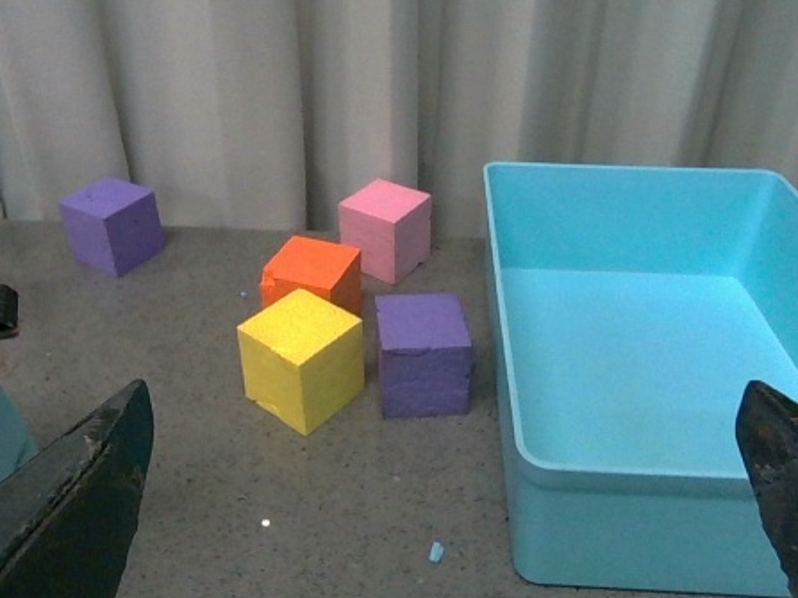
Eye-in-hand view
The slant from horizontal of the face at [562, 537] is 84 degrees.
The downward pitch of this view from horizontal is 35 degrees.
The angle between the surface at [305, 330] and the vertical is 89 degrees.
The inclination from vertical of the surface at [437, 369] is 2 degrees.
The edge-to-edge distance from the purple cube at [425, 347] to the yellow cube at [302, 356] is 1.1 cm.
